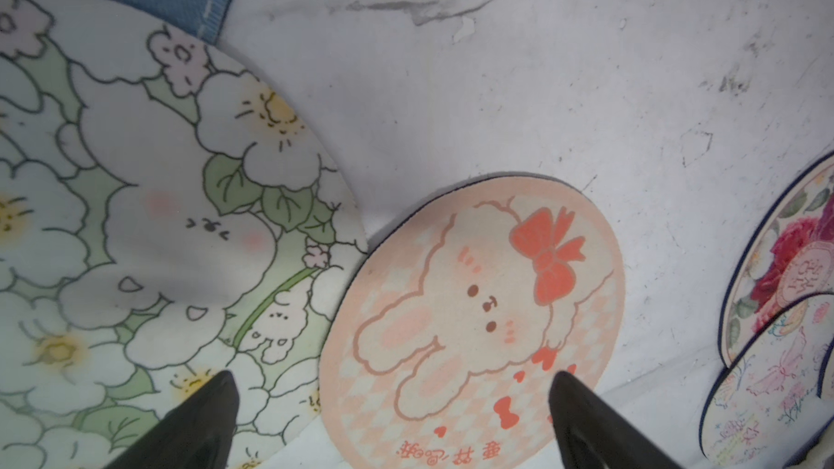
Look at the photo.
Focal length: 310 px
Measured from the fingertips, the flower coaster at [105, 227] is 0.105 metres away.
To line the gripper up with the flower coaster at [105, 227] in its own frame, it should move 0.094 metres to the left and 0.039 metres up.
